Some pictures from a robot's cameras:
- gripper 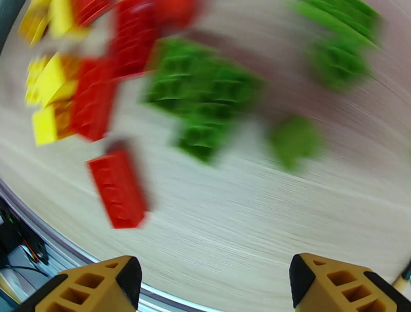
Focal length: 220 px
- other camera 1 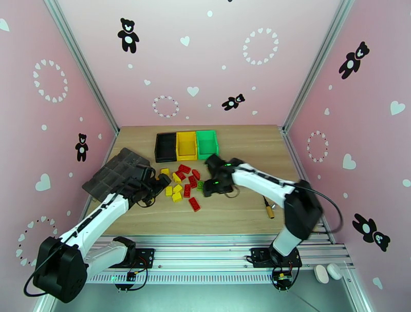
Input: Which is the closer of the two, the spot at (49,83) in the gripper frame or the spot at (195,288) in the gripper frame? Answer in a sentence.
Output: Measured from the camera, the closer of the spot at (49,83) in the gripper frame and the spot at (195,288) in the gripper frame is the spot at (49,83) in the gripper frame.
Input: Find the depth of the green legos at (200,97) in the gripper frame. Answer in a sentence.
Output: The green legos at (200,97) in the gripper frame appears at a camera distance of 126 millimeters.
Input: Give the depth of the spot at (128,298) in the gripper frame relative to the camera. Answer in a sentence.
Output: The spot at (128,298) in the gripper frame sits 73 millimeters from the camera.
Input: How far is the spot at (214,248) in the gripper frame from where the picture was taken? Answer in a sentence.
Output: The scene depth at the spot at (214,248) in the gripper frame is 184 millimeters.
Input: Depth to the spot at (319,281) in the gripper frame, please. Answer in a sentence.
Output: The estimated depth of the spot at (319,281) in the gripper frame from the camera is 62 millimeters.
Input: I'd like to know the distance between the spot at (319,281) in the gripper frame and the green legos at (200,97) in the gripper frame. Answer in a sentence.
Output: The spot at (319,281) in the gripper frame and the green legos at (200,97) in the gripper frame sit about 114 millimeters from each other.
